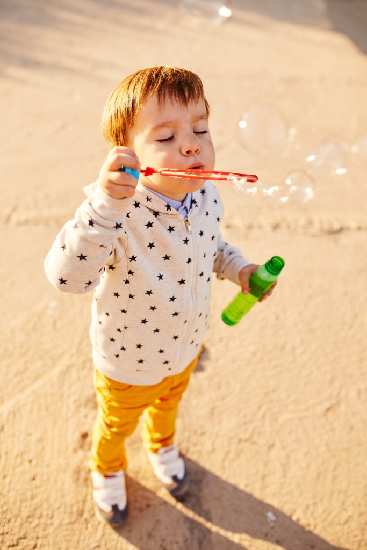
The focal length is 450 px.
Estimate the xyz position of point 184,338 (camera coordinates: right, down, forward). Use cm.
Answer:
(0, 16, 114)

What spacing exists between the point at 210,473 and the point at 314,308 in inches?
34.9

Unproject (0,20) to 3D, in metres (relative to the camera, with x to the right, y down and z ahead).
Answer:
(-1.47, -2.04, 3.59)

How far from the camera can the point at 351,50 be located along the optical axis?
3729 millimetres

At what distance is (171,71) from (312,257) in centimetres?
148

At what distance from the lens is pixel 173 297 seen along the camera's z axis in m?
1.05

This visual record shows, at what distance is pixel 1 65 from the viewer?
318cm

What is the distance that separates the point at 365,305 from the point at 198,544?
1.26 m

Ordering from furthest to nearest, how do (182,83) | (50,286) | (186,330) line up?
(50,286)
(186,330)
(182,83)

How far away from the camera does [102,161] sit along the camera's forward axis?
2553mm

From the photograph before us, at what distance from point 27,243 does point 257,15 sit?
328 centimetres

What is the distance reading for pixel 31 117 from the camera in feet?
9.18

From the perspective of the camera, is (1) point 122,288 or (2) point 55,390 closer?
(1) point 122,288

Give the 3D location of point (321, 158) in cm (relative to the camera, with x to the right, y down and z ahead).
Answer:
(63, -53, 206)

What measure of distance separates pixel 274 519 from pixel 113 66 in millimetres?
3017

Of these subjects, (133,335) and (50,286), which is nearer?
(133,335)

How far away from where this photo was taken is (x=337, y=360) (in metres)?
1.87

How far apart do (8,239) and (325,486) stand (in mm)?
1724

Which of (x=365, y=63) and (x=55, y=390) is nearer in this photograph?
(x=55, y=390)

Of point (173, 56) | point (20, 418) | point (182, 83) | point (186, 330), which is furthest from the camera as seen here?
point (173, 56)

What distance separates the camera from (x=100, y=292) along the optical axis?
106 cm

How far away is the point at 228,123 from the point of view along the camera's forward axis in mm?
2881

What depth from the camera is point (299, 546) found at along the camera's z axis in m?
1.42
